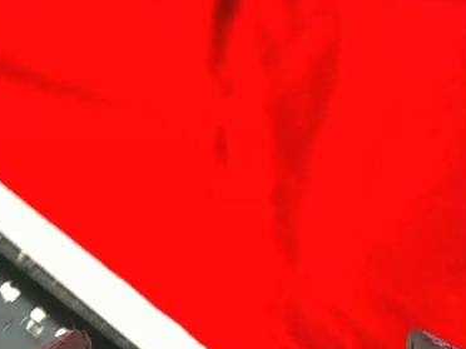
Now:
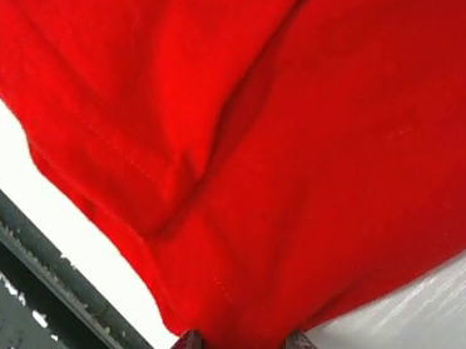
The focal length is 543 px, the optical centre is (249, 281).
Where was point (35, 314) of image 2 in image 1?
out of view
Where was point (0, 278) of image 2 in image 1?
out of view
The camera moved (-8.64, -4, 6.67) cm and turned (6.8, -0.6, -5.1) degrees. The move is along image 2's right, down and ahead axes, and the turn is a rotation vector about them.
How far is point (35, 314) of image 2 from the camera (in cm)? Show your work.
In image 1: out of view, so can't triangulate
Estimated depth: about 18.4 cm
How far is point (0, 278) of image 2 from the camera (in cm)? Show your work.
In image 1: out of view, so can't triangulate
Estimated depth: about 18.7 cm
